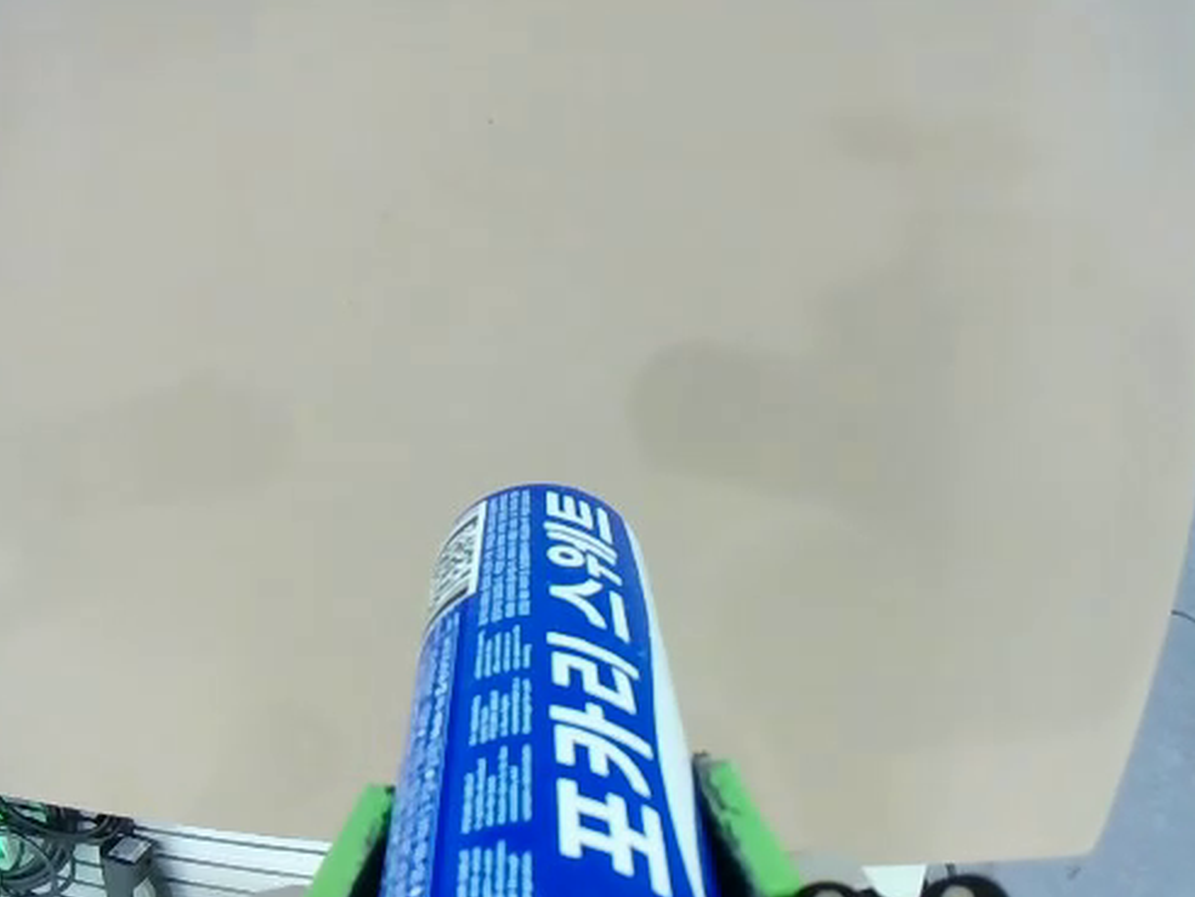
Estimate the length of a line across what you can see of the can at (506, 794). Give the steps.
Real span ≈ 4.4 cm
Opposite edges: (397, 794), (695, 794)
Span in pixels = 695 − 397 = 298 px
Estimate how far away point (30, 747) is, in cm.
50.0
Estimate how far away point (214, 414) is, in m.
0.393
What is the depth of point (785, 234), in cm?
33.1
